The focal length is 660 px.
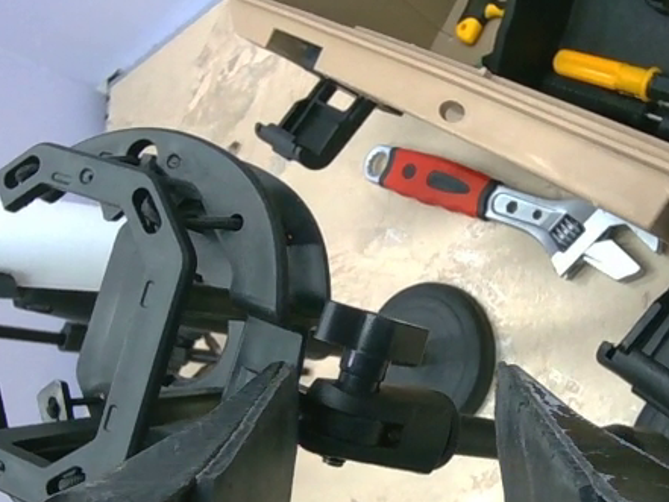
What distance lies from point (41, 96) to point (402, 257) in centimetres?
67.1

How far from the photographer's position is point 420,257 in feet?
1.637

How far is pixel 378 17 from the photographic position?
48.2cm

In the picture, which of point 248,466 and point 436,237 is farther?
point 436,237

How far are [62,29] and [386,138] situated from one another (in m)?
0.552

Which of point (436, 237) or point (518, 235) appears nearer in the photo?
point (518, 235)

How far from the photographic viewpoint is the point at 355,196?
0.563m

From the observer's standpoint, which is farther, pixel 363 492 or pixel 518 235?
pixel 363 492

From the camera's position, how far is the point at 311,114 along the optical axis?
1.326 feet

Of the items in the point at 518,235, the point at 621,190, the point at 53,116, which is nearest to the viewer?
the point at 621,190

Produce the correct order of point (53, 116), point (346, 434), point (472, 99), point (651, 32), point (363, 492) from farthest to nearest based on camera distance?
1. point (53, 116)
2. point (363, 492)
3. point (651, 32)
4. point (472, 99)
5. point (346, 434)

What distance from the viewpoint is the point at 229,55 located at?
757mm

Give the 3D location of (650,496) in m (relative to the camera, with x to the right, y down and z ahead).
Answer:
(0.038, 0.030, 0.074)

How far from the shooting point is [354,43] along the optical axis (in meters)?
0.333

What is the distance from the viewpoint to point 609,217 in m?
0.382

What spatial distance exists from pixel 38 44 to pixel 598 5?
2.540 ft

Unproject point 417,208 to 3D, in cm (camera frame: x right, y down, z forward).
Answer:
(6.5, -3.2, 51.1)

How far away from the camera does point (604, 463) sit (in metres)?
0.086

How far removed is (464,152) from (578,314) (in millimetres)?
156

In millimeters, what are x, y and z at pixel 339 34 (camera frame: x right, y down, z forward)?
(3, -107, 337)

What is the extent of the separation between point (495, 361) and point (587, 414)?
7.4 cm

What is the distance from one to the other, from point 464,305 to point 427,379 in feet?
0.191

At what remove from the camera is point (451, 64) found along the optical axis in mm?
288
